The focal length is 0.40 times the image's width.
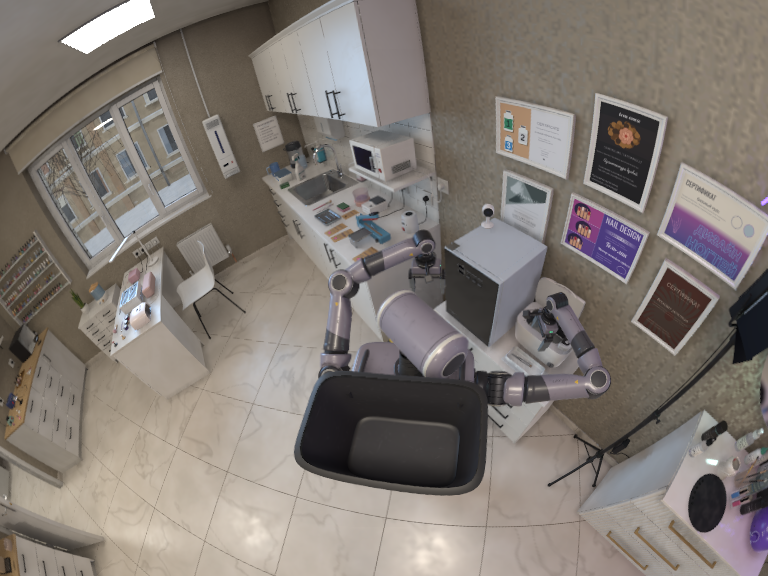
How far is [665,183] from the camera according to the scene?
62.2cm

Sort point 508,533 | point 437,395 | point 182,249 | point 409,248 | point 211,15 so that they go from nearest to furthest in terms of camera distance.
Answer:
1. point 437,395
2. point 409,248
3. point 508,533
4. point 211,15
5. point 182,249

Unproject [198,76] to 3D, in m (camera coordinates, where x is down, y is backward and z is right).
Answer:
(-2.067, -2.082, -1.813)

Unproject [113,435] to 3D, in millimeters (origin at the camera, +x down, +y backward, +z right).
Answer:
(1499, -1965, -2749)

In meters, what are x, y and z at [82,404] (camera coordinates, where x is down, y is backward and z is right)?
(1.433, -2.228, -3.709)

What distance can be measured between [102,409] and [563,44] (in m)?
4.603

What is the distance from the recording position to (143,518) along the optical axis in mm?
1407

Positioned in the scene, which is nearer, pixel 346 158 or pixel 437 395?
pixel 437 395

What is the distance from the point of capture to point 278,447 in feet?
6.167

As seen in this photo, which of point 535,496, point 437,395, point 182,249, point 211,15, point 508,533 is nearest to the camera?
point 437,395

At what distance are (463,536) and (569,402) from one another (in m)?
1.030

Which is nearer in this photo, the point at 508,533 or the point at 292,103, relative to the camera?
the point at 508,533

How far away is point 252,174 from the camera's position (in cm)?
302.4

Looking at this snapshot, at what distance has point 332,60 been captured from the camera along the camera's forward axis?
48.65 inches

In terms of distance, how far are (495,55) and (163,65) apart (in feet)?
9.677

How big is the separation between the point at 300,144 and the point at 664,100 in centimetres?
318.7

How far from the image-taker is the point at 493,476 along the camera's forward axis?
154.0 cm

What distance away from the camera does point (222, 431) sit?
199.8cm

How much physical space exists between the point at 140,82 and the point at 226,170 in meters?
1.376

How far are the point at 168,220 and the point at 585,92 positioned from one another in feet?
11.838

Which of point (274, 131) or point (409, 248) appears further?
point (274, 131)

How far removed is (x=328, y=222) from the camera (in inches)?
82.48

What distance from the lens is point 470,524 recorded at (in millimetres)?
1354
